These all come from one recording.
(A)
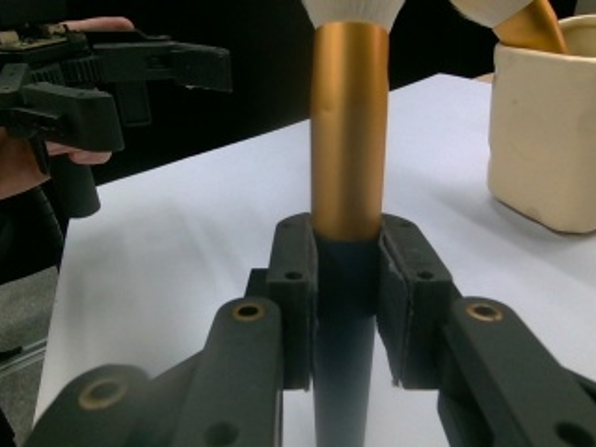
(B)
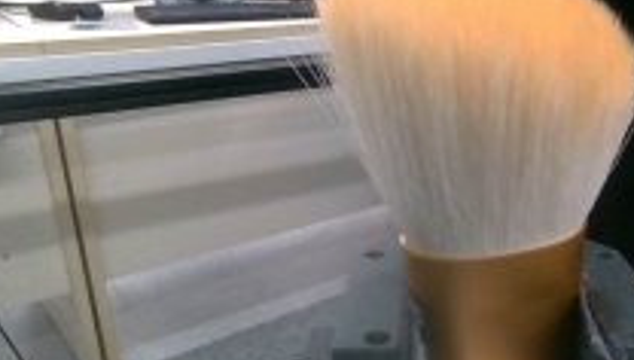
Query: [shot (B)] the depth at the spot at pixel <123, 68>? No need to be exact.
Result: 102 cm
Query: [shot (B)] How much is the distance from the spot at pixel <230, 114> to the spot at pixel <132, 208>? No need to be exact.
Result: 28 cm
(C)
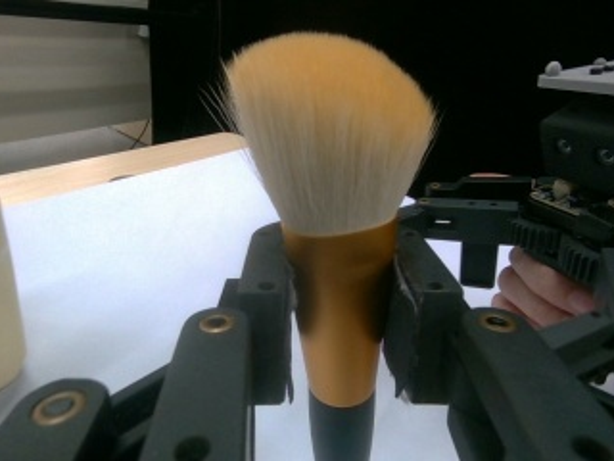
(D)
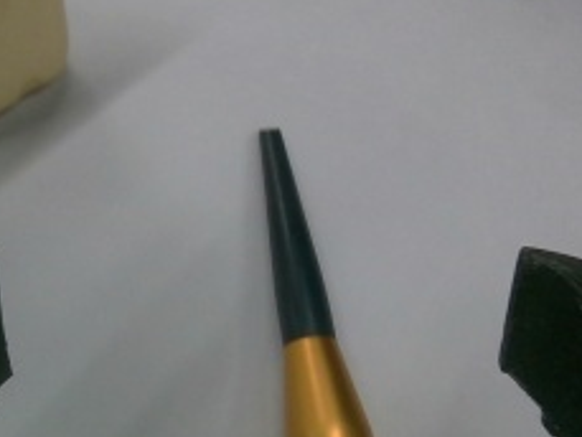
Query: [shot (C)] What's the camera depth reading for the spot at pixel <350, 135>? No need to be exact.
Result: 7 cm
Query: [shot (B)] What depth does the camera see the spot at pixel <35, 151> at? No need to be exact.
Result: 129 cm
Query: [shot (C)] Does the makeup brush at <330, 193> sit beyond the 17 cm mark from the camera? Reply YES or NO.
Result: NO
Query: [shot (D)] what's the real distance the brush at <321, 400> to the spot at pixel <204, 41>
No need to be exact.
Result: 17 cm
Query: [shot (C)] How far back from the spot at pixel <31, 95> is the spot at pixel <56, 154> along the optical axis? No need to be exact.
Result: 24 cm
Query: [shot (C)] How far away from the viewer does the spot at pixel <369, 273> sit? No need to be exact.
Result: 8 cm
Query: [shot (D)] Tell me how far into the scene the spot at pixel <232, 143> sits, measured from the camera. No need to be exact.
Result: 23 cm
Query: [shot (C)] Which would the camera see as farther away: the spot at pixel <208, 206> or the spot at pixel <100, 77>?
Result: The spot at pixel <100, 77>
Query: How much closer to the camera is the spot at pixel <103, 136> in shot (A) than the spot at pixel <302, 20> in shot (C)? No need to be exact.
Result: 99 cm
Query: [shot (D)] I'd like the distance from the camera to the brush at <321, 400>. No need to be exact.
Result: 16 cm
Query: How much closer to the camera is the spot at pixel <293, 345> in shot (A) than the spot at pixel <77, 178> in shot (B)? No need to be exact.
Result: 128 cm
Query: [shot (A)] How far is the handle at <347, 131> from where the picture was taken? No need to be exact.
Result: 8 cm
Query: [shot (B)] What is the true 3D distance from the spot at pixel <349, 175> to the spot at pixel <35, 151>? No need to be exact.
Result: 72 cm
